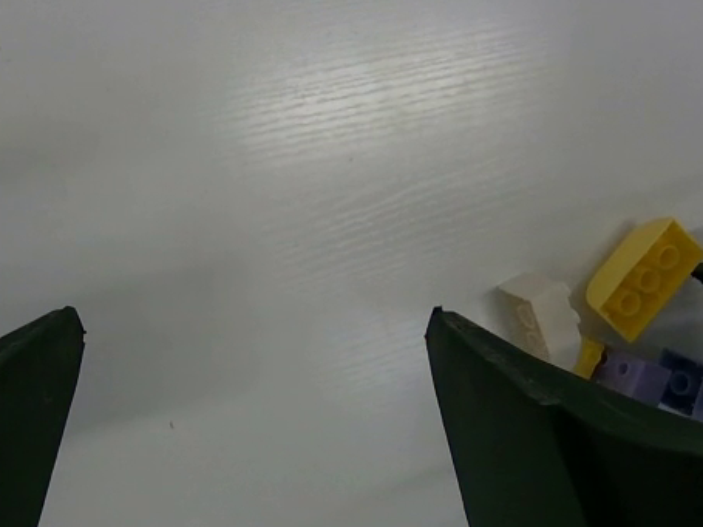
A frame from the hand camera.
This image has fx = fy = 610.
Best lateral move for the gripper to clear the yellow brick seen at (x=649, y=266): left.
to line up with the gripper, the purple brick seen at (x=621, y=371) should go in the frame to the left.
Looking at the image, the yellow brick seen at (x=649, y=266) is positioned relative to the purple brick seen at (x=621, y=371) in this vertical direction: up.
